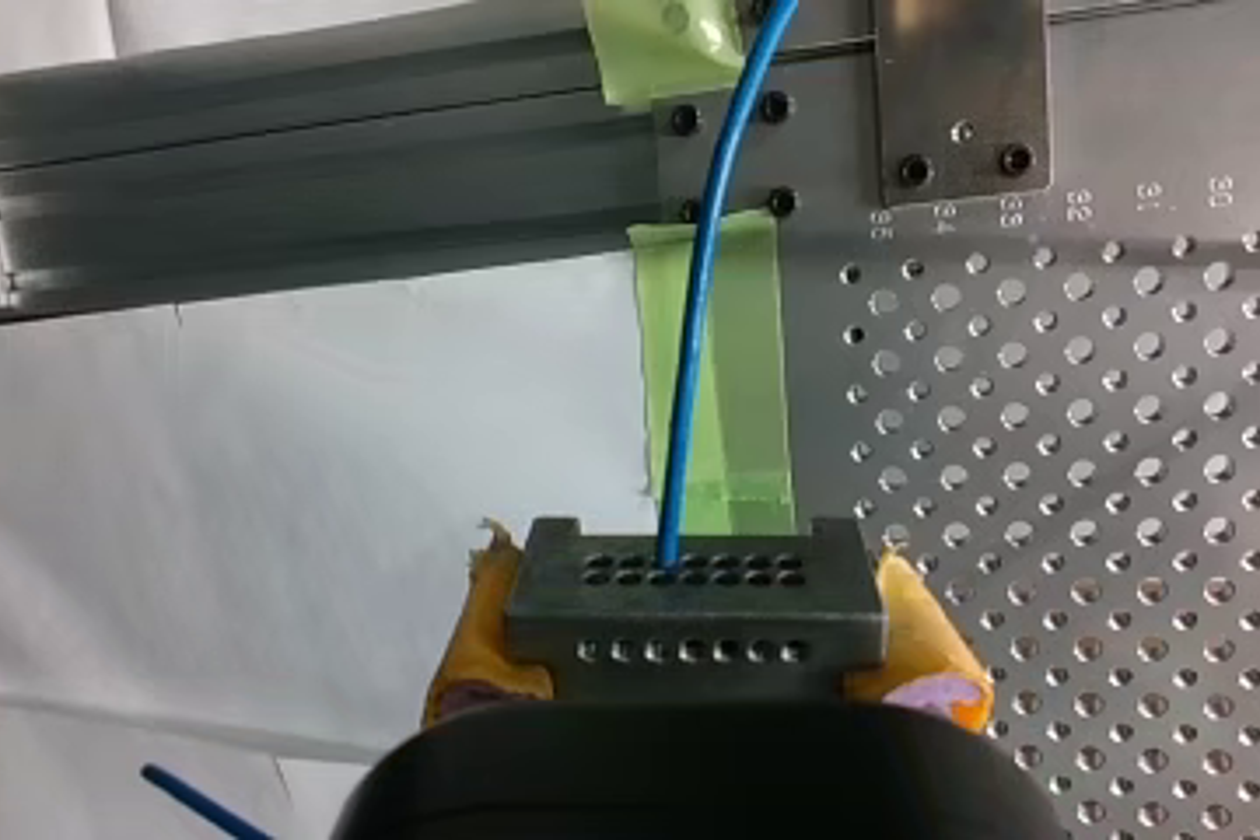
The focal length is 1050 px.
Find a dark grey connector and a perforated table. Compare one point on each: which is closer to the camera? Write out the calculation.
Dark grey connector: at (694, 586), depth ~ 12.0 cm
Perforated table: at (1191, 526), depth ~ 33.8 cm
Comparison: 12.0 < 33.8
Closer to the camera: dark grey connector
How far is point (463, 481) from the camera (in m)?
0.400
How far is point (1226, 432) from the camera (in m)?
0.330
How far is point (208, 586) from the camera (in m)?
0.445
